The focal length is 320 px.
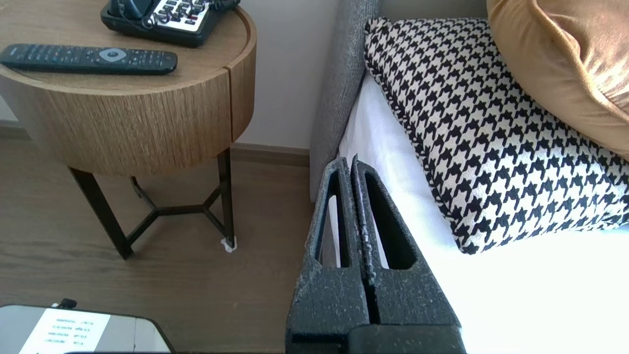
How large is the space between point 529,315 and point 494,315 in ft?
0.130

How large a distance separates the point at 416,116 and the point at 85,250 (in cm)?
94.1

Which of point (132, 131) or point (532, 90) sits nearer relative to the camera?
point (532, 90)

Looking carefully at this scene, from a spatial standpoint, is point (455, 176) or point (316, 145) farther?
point (316, 145)

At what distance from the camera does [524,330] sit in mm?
306

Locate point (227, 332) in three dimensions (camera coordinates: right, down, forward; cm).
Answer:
(-22.1, 38.0, 78.9)

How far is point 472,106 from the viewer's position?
1.066 feet

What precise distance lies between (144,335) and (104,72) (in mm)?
442

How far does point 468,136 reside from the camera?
31.1 cm

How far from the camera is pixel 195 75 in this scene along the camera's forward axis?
1.484 ft

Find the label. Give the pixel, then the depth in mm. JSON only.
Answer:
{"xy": [63, 331], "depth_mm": 545}

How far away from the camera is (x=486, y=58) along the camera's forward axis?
36.0 centimetres

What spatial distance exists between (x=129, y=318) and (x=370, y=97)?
1.919 feet

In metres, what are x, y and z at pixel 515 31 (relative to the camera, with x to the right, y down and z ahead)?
(0.167, -0.125, 0.260)

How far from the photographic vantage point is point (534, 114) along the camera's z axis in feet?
1.040

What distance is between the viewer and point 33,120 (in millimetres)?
427

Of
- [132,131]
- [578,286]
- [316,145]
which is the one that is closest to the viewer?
[578,286]

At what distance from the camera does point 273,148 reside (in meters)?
1.134
